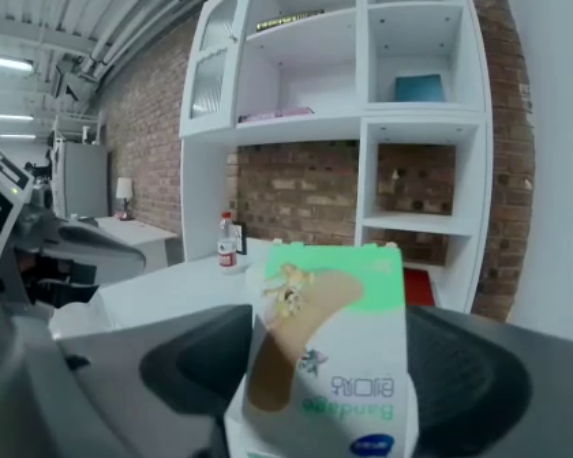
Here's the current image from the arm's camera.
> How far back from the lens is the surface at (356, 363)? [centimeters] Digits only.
7.4
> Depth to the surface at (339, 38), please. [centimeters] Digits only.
48.8
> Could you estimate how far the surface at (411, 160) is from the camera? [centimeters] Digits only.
62.7
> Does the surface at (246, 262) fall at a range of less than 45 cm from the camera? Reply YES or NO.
NO
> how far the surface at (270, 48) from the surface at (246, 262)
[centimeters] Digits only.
84.9
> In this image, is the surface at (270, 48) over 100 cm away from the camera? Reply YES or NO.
NO
